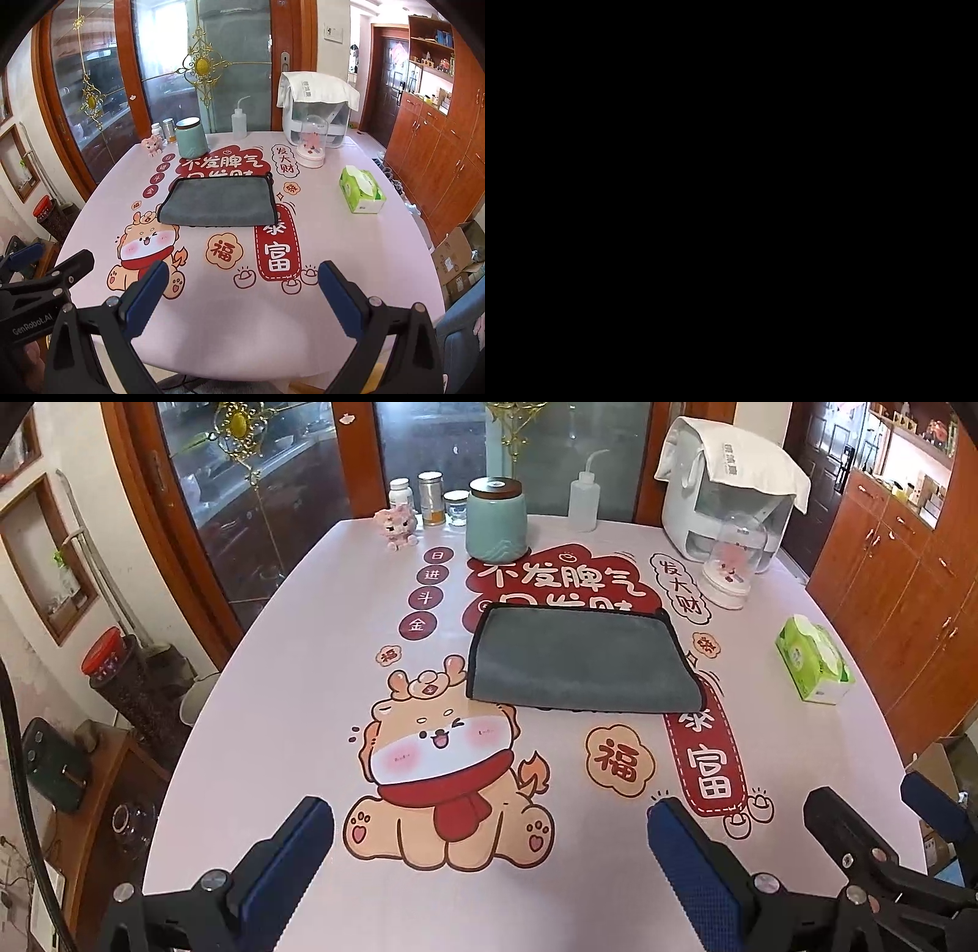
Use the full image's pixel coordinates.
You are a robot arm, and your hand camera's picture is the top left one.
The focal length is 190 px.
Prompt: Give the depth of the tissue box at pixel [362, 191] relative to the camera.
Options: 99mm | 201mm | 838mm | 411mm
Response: 411mm

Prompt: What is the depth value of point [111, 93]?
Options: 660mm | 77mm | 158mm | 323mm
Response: 660mm

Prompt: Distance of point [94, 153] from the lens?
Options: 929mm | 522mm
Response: 929mm

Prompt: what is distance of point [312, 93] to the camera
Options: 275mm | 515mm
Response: 515mm

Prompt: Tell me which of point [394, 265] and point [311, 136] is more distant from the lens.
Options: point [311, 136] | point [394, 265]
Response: point [311, 136]

